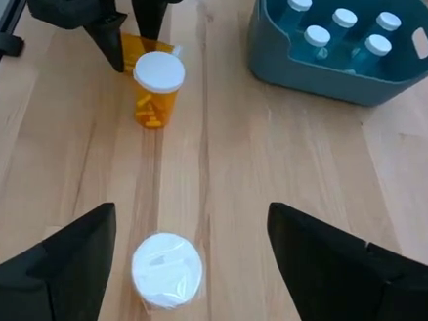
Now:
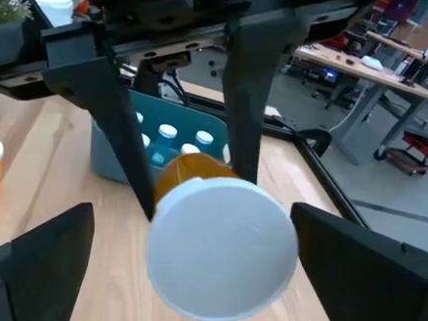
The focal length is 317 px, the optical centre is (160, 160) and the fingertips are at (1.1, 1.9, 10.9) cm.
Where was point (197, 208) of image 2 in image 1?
out of view
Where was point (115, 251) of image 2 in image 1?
[300, 169]
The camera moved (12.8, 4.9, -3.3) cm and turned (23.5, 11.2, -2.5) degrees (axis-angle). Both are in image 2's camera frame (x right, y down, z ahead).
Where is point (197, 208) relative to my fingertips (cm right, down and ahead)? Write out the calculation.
Same point in image 1: out of view, so can't triangulate
Estimated depth ~ 8.9 cm
Right of the camera = (x - centre x) * depth / focal length = (197 - 160) * 8.9 / 317 = 1.0 cm
Down from the camera = (y - centre y) * depth / focal length = (208 - 160) * 8.9 / 317 = 1.3 cm
From the fingertips = (right, down, depth) - fingertips = (1.0, 1.3, 8.9) - (1.1, 1.9, 10.9) = (-0.1, -0.6, -2.0) cm
Is that point where the fingertips would close? maybe
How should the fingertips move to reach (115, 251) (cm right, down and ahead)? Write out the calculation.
Same point in image 1: (300, 169)
Lens distortion: small
Corrected for the turn = (300, 169) rotated by (-23.5, -11.2, 2.5) degrees = (237, 309)
Disparity in x = 237 - 115 = 122 px
Pixels from centre = 237 - 160 = 77 px
Depth = (focal length * move right - pixels from centre * move ahead) / disparity = (317 * 12.8 - 77 * (-3.3)) / 122 = (4057.6 - (-254.1)) / 122 = 4311.7 / 122 = 35.3 cm
Right of the camera = (x - centre x) * depth / focal length = (115 - 160) * 35.3 / 317 = -5.0 cm
Down from the camera = (y - centre y) * depth / focal length = (251 - 160) * 35.3 / 317 = 10.1 cm
From the fingertips = (right, down, depth) - fingertips = (-5.0, 10.1, 35.3) - (1.1, 1.9, 10.9) = (-6.1, 8.2, 24.4) cm
Is that point where the fingertips would close? no
